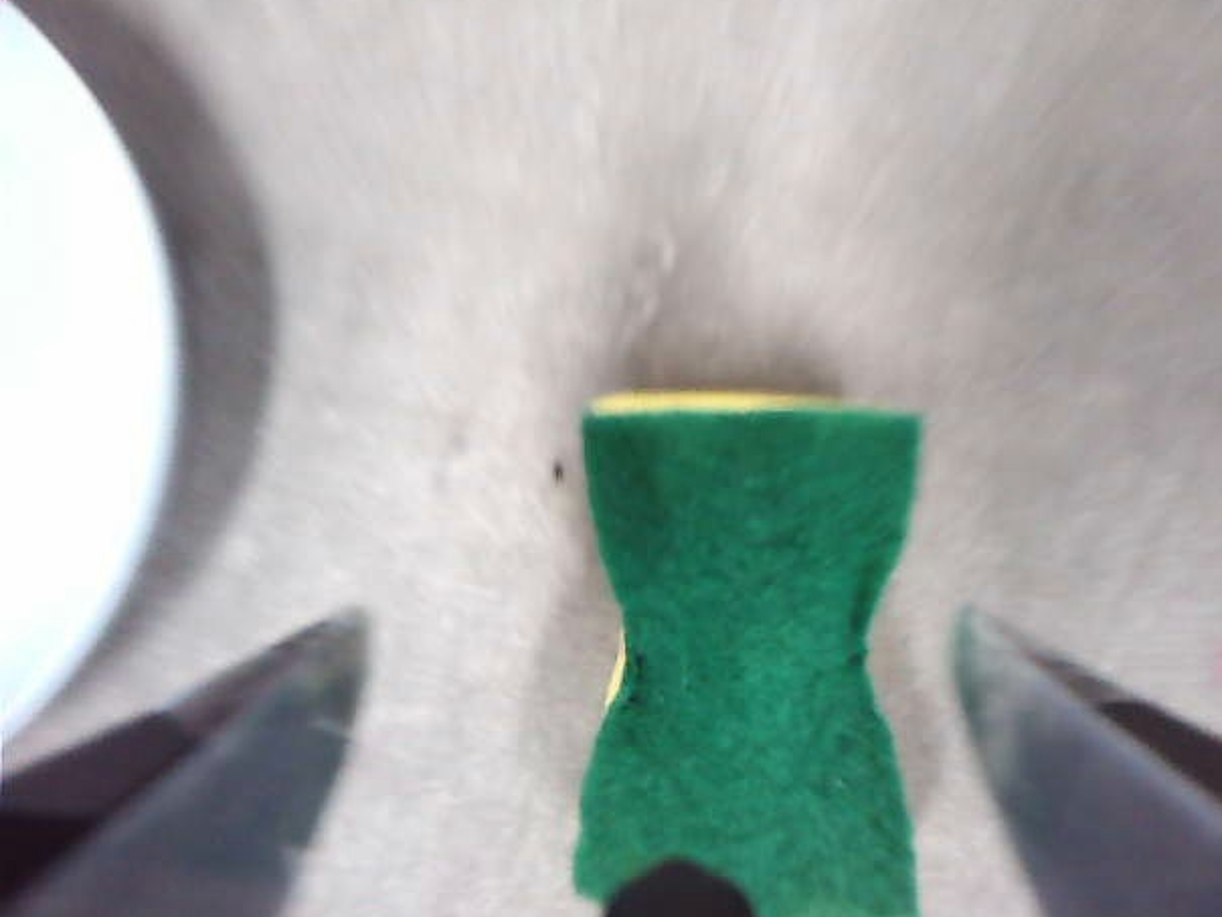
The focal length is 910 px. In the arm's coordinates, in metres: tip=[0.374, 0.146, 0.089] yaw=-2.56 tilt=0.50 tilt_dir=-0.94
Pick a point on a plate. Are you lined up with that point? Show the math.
Plate: at (88, 308)
Going straight down, the gripper lands at: (665, 616)
Offset right in the picture ≈ -0.126 m
Offset up in the picture ≈ 0.063 m
Picture right, in the arm's axes = (cos(yaw), sin(yaw)) = (cos(-2.56), sin(-2.56)) = (-0.836, -0.549)
Picture up, in the arm's axes = (-sin(yaw), cos(yaw)) = (0.549, -0.836)
Move = offset right × picture right + offset up × picture up = -0.126 × (-0.836, -0.549) + 0.063 × (0.549, -0.836) = (0.140, 0.017) m
New position = tip + move = (0.374, 0.146) + (0.140, 0.017) = (0.514, 0.163) m
Distance to move = √(0.140² + 0.017²) = 0.141 m
Lined up (within 0.02 m)? 0.141 ≥ 0.02, so no
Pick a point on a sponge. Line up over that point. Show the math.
Sponge: at (753, 511)
Going straight down, the gripper lands at: (665, 616)
Offset right in the picture ≈ 0.017 m
Offset up in the picture ≈ 0.020 m
Picture right, in the arm's axes = (cos(yaw), sin(yaw)) = (cos(-2.56), sin(-2.56)) = (-0.836, -0.549)
Picture up, in the arm's axes = (-sin(yaw), cos(yaw)) = (0.549, -0.836)
Move = offset right × picture right + offset up × picture up = 0.017 × (-0.836, -0.549) + 0.020 × (0.549, -0.836) = (-0.003, -0.026) m
New position = tip + move = (0.374, 0.146) + (-0.003, -0.026) = (0.371, 0.120) m
Distance to move = √((-0.003)² + (-0.026)²) = 0.026 m
Already lined up (within 0.02 m)? 0.026 ≥ 0.02, so no
